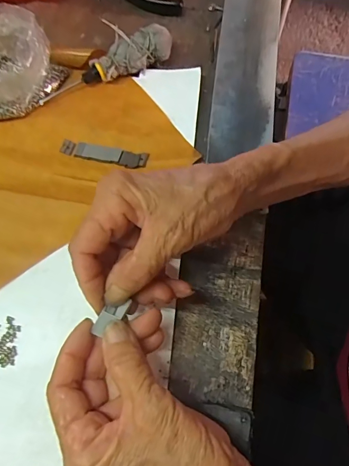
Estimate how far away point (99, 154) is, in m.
0.30
